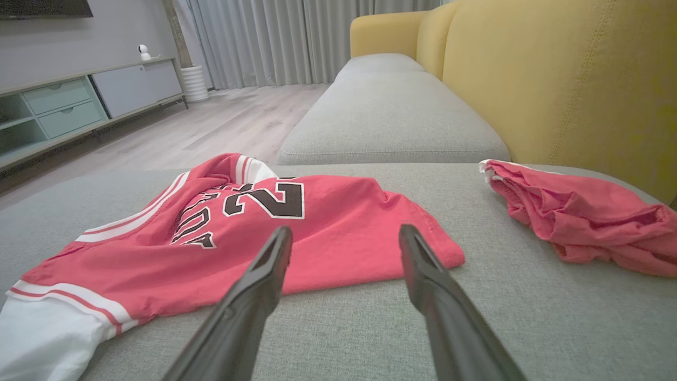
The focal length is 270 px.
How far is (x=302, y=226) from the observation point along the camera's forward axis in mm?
257

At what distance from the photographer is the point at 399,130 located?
2.080 ft

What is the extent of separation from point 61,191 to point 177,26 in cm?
338.7

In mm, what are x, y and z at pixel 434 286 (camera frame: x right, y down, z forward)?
(28, 28, 76)

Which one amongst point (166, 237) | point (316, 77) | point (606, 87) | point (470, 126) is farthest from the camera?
point (316, 77)

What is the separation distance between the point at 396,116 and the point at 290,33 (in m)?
3.327

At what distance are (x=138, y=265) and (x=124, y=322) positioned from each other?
57 millimetres

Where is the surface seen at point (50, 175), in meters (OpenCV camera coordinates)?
(-1.786, -0.096, 1.600)

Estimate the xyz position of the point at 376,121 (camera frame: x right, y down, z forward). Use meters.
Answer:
(0.095, -0.171, 0.680)

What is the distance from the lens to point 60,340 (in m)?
0.182

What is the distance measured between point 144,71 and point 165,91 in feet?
0.907

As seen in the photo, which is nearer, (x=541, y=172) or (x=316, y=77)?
(x=541, y=172)

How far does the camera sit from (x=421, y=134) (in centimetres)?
61.1

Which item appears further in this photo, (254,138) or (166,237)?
(254,138)

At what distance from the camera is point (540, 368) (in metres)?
0.156

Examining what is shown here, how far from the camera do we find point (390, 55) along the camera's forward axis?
2.333 metres

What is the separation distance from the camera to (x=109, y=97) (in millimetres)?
2034

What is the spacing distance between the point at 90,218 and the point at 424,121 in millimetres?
660

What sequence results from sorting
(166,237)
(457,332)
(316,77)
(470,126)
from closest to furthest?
(457,332)
(166,237)
(470,126)
(316,77)

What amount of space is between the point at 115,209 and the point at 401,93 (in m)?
0.838

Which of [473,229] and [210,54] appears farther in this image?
[210,54]

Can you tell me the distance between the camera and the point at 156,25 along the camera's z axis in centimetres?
286.8

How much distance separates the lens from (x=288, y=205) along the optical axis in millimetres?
261
